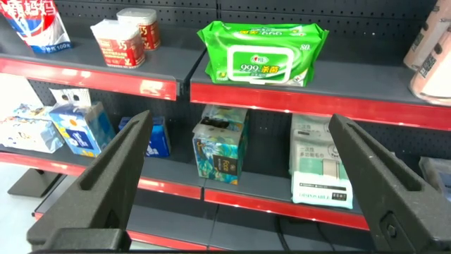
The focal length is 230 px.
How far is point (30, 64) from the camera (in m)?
0.519
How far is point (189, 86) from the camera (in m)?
0.479
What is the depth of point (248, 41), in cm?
39.6
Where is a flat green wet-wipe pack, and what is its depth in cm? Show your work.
Location: (262, 52)
Opposite edges: (208, 52), (318, 55)
Size in pixels = sqrt((318 - 208)**2 + (55 - 52)**2) = 110 px
Actual size ~ 19.6 cm
Distance from the camera = focal length * actual size / size in pixels = 230 * 19.6 / 110 = 41.0 cm
